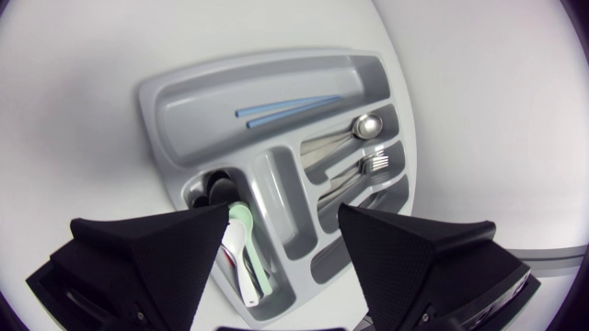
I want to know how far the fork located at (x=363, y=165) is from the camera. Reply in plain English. Looking through the camera, the fork located at (x=363, y=165) is about 33.7 cm away.
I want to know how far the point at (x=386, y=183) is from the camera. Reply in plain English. The z-distance from the camera to the point at (x=386, y=183) is 31.5 cm.
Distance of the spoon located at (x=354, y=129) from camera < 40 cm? Yes.
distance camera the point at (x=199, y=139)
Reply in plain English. The camera sees the point at (x=199, y=139) at a depth of 19.2 cm.
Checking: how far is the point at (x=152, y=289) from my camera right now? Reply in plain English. The camera is separated from the point at (x=152, y=289) by 4.4 cm.
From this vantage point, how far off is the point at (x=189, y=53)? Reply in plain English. The distance between the lens and the point at (x=189, y=53) is 18.5 cm.
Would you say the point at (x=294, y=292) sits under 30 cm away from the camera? Yes.
